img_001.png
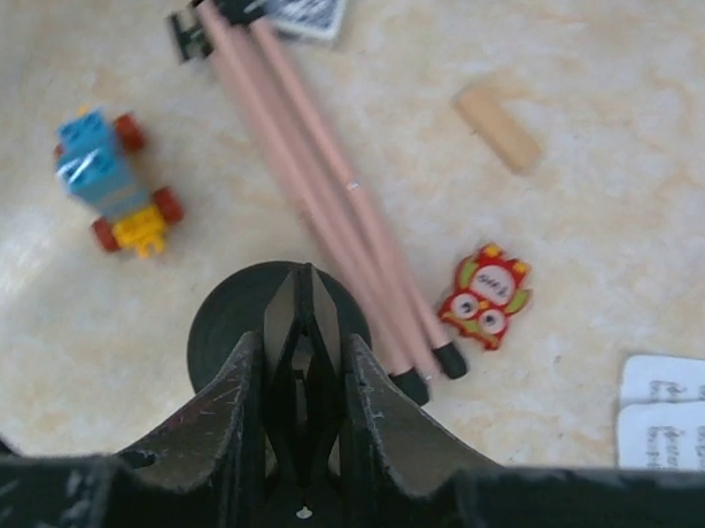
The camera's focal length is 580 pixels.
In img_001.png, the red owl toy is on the right.
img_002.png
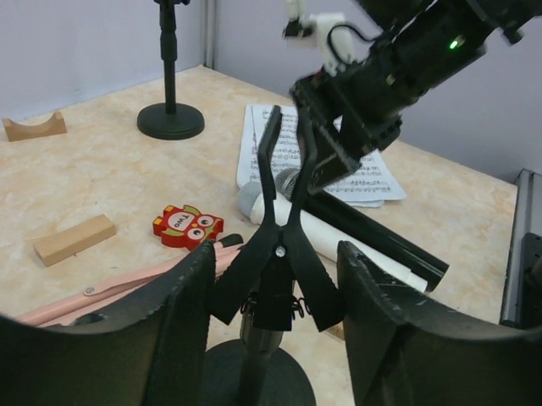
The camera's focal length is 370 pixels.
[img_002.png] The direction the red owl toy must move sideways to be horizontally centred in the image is right.
